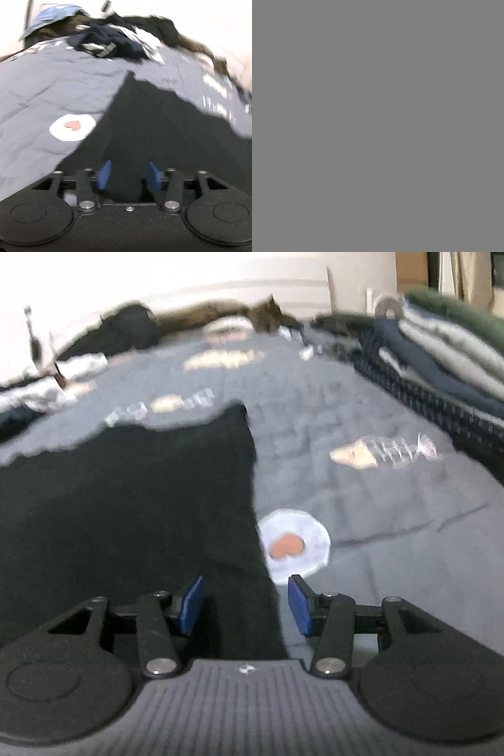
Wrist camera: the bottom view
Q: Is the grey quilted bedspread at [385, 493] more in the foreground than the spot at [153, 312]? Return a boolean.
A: true
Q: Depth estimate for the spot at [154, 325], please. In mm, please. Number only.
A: 1163
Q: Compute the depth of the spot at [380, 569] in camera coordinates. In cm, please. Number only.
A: 18.1
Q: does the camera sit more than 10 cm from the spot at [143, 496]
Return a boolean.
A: true
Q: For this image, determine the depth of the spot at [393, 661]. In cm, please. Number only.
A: 5.4
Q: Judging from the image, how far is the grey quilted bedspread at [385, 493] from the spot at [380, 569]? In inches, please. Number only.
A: 3.5
